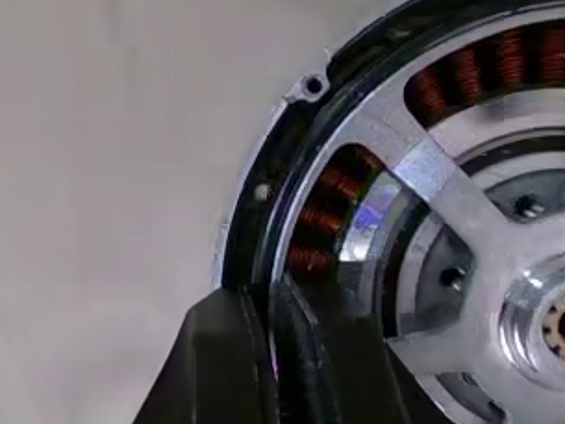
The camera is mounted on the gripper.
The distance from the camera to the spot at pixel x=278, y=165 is 0.102 m.
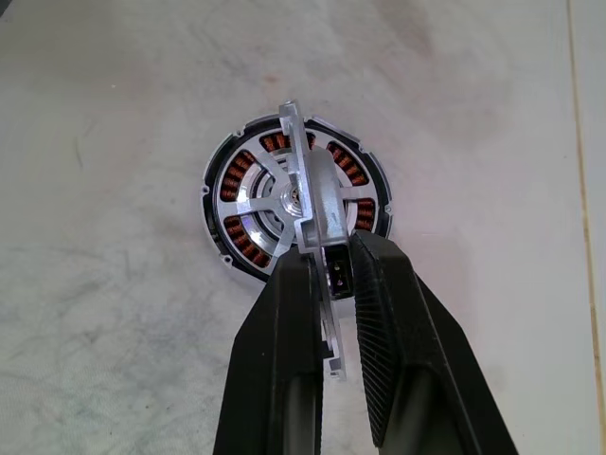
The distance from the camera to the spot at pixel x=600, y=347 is 0.221 m.
